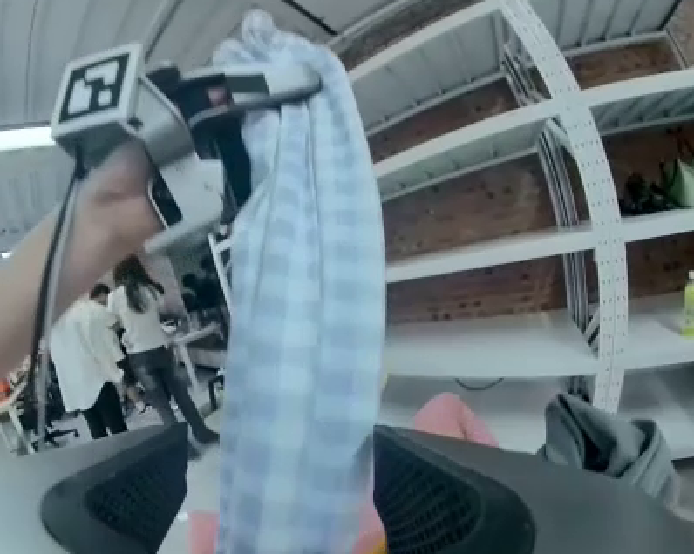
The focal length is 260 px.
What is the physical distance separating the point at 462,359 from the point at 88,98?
1312 millimetres

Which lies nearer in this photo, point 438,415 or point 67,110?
point 67,110

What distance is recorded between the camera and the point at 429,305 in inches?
68.98

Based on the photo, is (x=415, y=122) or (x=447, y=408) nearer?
(x=447, y=408)

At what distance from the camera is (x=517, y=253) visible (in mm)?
881

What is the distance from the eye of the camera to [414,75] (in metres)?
1.15

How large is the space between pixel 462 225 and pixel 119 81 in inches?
66.23

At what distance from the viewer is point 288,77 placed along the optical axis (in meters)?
0.17

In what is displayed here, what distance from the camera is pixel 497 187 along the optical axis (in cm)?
143.0

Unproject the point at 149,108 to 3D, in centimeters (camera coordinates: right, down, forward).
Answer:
(-11.2, -10.8, 11.8)

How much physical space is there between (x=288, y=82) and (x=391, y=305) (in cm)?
178.8

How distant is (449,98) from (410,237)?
2.798ft

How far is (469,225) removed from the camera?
155.0 centimetres

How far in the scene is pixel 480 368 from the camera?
101.4 centimetres

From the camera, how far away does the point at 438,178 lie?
5.009 ft

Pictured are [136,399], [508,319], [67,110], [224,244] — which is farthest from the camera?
[136,399]

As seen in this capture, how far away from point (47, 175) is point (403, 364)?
12.165ft

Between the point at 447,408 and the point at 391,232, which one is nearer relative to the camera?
the point at 447,408

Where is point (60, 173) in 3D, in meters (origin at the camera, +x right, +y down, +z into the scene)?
(-2.960, -1.265, 1.700)

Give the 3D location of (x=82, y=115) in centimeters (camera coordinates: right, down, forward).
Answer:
(-15.0, -10.7, 9.6)

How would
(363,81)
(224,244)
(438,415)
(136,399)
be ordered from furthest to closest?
(136,399) → (224,244) → (363,81) → (438,415)

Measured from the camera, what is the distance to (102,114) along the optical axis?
0.10 metres

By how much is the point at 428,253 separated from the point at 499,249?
781 millimetres
